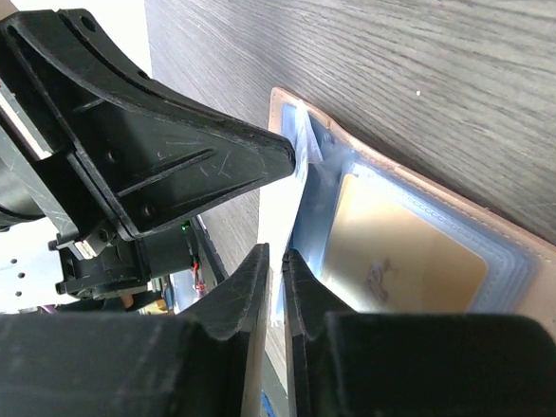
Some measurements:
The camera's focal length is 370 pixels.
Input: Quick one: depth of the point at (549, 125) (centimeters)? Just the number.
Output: 7.9
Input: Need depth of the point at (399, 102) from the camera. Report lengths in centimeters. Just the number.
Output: 11.7
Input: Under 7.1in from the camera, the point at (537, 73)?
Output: Yes
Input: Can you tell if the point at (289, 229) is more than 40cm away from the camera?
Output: No
